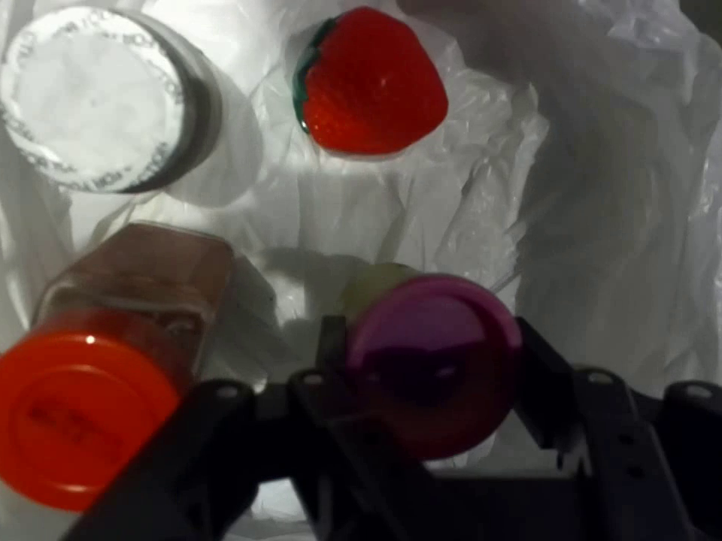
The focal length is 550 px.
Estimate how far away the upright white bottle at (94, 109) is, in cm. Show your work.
Actual span ≈ 3.9 cm
Edge pixels: (40, 169), (162, 36)
Span in the image = √((162 − 40)² + (169 − 36)²) = 180 px
Depth = focal length × actual span / span in the image = 550 × 3.9 / 180 = 11.9 cm
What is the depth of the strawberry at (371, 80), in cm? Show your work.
Actual span ≈ 4.5 cm
Edge pixels: (299, 124), (424, 49)
Span in the image = √((424 − 299)² + (124 − 49)²) = 146 px
Depth = focal length × actual span / span in the image = 550 × 4.5 / 146 = 17.0 cm
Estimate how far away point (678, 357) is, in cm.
18.5
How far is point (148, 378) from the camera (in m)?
0.112
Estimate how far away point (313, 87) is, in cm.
17.0
